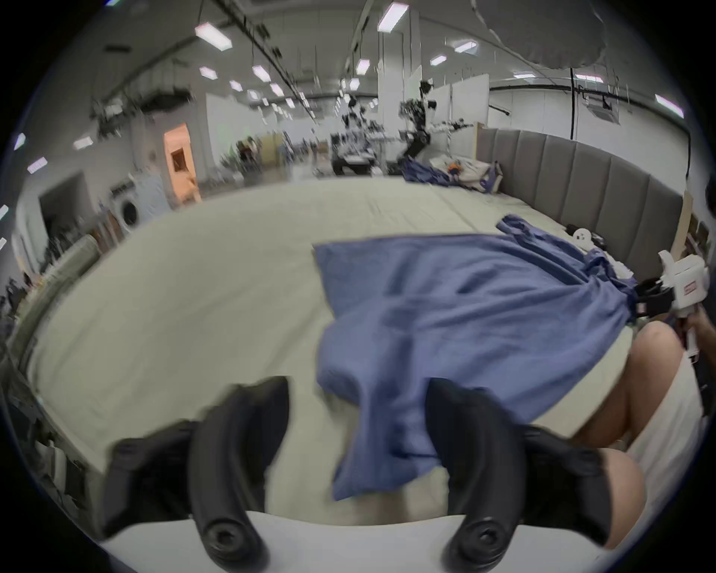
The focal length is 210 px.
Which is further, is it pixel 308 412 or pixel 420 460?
pixel 308 412

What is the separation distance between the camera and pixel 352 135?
11.011 feet

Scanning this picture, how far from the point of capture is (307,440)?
0.126m

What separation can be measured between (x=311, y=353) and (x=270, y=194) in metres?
0.797

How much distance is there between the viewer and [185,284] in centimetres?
28.4

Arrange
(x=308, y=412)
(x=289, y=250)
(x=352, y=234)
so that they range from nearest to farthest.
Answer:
1. (x=308, y=412)
2. (x=289, y=250)
3. (x=352, y=234)

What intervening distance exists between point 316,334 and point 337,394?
71 millimetres

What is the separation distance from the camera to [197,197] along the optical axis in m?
4.058

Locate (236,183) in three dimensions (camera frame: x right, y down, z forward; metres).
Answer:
(-3.198, -2.732, 4.554)

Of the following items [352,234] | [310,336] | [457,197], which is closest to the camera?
[310,336]

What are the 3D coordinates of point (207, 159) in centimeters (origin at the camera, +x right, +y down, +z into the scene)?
(-460.3, -390.4, 459.2)

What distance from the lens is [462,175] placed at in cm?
84.8

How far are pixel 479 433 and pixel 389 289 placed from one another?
0.202 meters

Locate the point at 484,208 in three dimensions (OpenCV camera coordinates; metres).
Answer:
(0.419, -0.262, 0.589)

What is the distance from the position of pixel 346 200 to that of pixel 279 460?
633mm

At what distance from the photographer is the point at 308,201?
617mm

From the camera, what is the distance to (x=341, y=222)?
17.84 inches

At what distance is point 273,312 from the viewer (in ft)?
0.764

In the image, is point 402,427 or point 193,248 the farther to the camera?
point 193,248

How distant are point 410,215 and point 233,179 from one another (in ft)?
21.851

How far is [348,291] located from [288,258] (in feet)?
0.451

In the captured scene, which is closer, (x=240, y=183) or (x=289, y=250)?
(x=289, y=250)

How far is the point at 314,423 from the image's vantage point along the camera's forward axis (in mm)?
137
